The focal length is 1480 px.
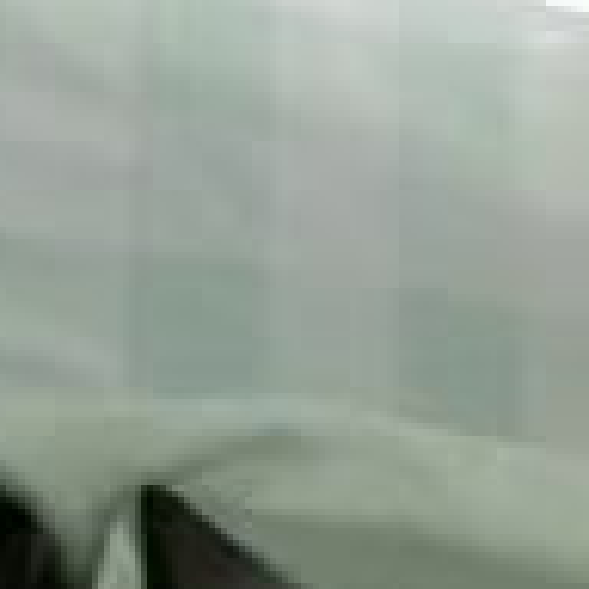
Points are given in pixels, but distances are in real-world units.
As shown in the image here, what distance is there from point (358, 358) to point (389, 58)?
8.8cm

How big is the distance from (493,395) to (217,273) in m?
0.08

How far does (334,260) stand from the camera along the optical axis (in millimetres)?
396

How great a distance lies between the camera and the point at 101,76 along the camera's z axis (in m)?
0.38

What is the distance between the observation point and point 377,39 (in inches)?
16.48

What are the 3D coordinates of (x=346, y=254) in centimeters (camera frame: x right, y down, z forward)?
(1.4, -1.1, 39.8)

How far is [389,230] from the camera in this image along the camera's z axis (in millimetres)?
405

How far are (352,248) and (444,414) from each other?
5.0 centimetres

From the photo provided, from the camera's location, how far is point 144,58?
1.272ft

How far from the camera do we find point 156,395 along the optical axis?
367 millimetres

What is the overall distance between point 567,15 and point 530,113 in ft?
0.12

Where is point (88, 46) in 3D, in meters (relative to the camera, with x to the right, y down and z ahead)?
(-0.053, -0.065, 0.382)

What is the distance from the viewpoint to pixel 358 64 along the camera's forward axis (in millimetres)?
414

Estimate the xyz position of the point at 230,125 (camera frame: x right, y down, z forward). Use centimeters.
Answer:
(-1.7, -4.5, 39.3)

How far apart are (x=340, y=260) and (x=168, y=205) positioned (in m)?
0.05

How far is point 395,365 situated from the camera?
15.58 inches

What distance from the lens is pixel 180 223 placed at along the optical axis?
380mm

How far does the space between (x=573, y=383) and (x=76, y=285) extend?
14.3cm
